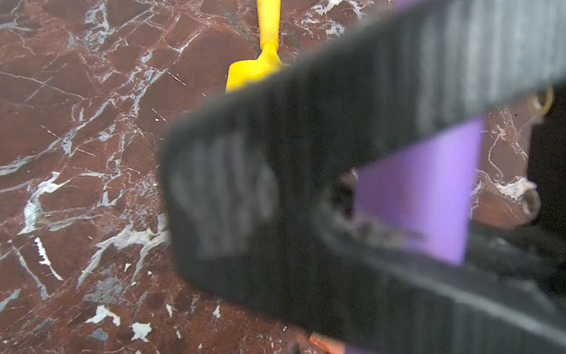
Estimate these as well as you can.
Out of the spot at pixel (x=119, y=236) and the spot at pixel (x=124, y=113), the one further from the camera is the spot at pixel (x=124, y=113).
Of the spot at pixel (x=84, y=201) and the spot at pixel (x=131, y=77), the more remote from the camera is the spot at pixel (x=131, y=77).
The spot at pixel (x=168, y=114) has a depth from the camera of 27.9cm.
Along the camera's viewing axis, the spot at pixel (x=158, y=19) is 34.0cm out.
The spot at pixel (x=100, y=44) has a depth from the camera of 31.4cm.
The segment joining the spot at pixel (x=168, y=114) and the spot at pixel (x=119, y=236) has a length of 9.9cm.
